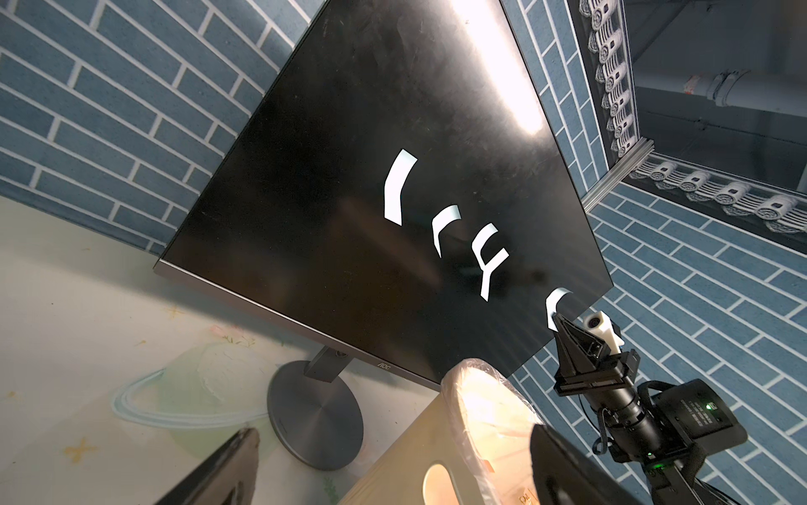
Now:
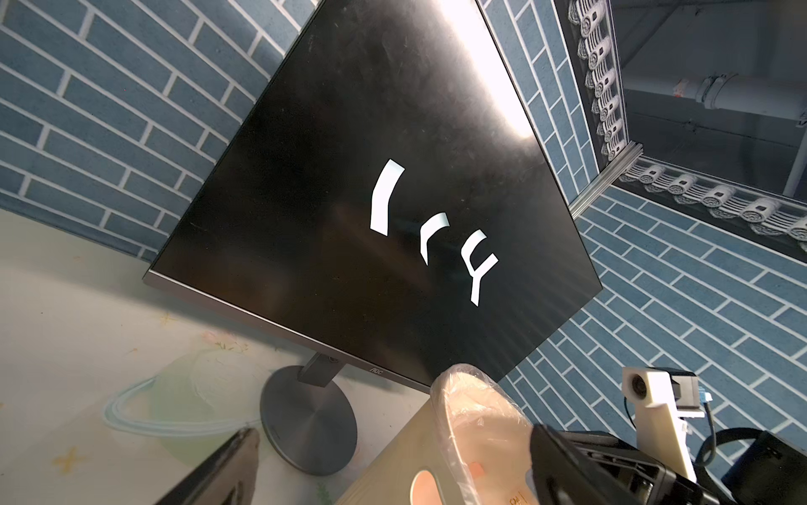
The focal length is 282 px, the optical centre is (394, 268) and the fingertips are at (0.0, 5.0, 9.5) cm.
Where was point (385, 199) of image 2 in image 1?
[398, 190]
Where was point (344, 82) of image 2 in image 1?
[358, 68]
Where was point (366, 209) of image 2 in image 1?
[378, 200]
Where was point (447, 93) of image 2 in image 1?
[462, 82]
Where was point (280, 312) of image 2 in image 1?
[289, 304]
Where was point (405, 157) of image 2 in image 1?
[418, 147]
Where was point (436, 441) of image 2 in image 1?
[449, 435]
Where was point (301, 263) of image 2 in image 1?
[310, 255]
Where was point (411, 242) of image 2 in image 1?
[423, 235]
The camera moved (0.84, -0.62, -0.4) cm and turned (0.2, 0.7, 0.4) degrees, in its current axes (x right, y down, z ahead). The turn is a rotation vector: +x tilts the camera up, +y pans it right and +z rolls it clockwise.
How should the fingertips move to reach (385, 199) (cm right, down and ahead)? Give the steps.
In image 1: (398, 190)
Lens distortion: small
Without the rotation = (398, 190) rotated by (-0.2, -0.7, -0.4) degrees = (394, 191)
Parallax in x = 394 - 385 = 9 px, too small to triangulate
Depth by eye ~ 29.6 cm
Right of the camera ~ -1.0 cm
Down from the camera ~ -6.8 cm
Offset = (right, down, depth) - fingertips = (-1.0, -6.8, 29.6) - (0.0, 5.0, 9.5) = (-1.0, -11.8, 20.1) cm
Is that point where the fingertips would close? no
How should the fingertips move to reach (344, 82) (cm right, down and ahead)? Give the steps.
In image 1: (358, 68)
Lens distortion: small, but non-square pixels can throw off triangulation
Depth by eye ~ 23.0 cm
Right of the camera ~ -4.1 cm
Down from the camera ~ -14.3 cm
Offset = (right, down, depth) - fingertips = (-4.1, -14.3, 23.0) - (0.0, 5.0, 9.5) = (-4.1, -19.3, 13.5) cm
Is that point where the fingertips would close? no
